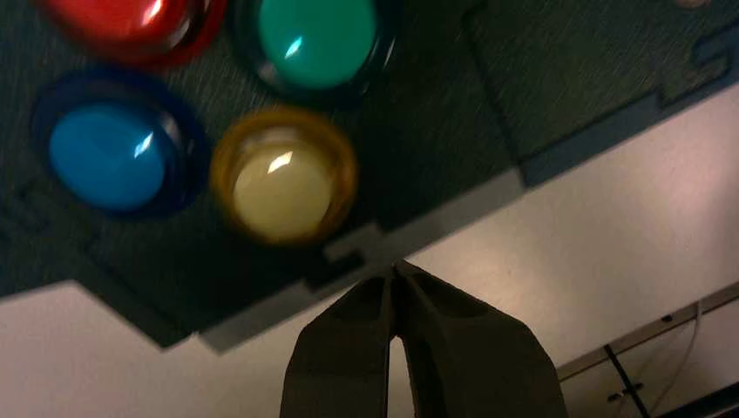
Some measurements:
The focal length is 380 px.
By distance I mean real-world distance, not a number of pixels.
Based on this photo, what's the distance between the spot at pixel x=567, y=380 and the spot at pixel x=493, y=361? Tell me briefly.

421 millimetres

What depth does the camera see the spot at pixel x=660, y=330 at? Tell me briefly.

Looks like 395 millimetres.

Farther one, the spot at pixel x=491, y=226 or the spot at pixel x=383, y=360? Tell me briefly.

I think the spot at pixel x=491, y=226.

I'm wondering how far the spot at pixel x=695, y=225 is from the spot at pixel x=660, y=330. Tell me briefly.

Somewhere around 229 millimetres.

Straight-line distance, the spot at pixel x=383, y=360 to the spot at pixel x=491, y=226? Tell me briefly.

I get 158 millimetres.

